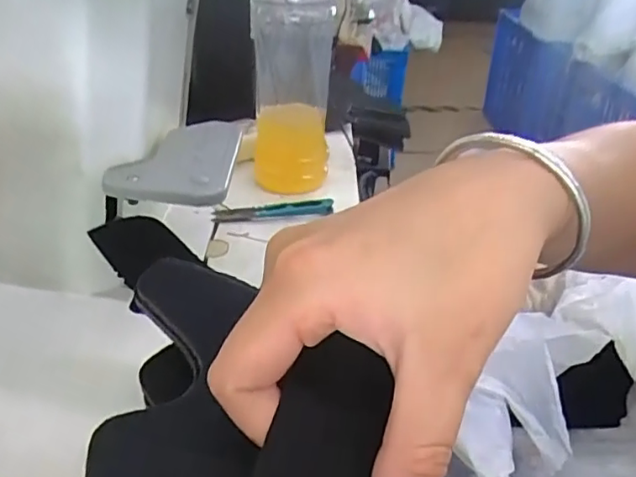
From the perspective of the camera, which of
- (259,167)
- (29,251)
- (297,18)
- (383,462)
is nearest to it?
(383,462)

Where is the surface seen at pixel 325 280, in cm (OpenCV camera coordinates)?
(0.2, 1.2, 15.9)

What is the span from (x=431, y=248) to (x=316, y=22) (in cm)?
34.0

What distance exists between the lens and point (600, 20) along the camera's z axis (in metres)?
2.239

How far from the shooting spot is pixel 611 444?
2.705ft

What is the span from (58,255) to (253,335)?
0.766 feet

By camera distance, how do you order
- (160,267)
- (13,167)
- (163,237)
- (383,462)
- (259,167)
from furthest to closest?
(259,167) > (163,237) > (13,167) > (160,267) > (383,462)

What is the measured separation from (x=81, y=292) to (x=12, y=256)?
4.9cm

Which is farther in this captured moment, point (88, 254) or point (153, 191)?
point (88, 254)

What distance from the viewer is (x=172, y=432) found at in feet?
0.610

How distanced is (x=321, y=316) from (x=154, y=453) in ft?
0.244

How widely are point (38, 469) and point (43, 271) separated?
13.5cm

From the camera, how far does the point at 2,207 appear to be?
1.051 feet

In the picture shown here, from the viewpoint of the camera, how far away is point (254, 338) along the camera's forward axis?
0.163m

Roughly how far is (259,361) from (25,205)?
0.225 m

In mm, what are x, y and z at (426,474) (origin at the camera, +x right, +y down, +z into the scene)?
(29, 63, 158)

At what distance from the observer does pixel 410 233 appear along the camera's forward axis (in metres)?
0.166

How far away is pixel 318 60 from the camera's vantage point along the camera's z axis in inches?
20.98

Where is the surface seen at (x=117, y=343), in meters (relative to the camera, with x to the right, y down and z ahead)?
(-0.115, 0.061, 0.329)

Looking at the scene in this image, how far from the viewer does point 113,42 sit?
0.291 meters

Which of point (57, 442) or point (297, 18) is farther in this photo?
point (297, 18)

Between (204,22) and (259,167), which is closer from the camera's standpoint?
(259,167)

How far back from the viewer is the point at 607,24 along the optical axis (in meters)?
2.163
